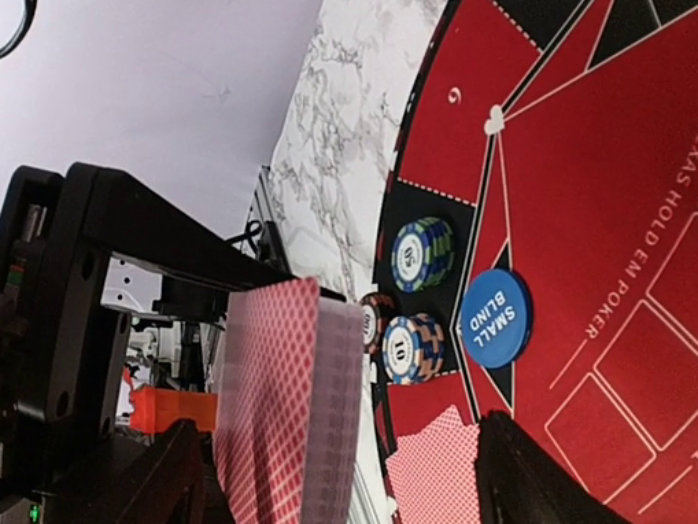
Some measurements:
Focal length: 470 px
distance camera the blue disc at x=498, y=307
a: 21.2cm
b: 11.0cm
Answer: a
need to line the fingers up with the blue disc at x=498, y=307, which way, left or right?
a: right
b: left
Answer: a
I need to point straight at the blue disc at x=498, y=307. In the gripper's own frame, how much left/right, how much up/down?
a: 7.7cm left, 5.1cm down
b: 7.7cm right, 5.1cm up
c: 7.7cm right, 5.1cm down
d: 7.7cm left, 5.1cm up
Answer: c
